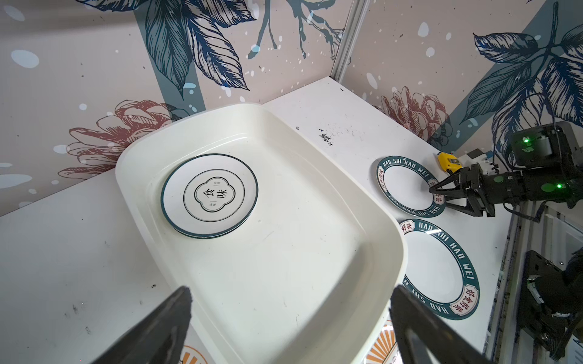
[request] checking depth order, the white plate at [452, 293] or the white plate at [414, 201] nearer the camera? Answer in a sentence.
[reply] The white plate at [452, 293] is closer.
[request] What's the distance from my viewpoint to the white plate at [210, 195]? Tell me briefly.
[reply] 407 mm or so.
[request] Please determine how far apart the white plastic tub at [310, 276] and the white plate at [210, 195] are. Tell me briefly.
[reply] 238 mm
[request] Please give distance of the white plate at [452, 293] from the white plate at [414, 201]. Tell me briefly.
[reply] Around 197 mm.
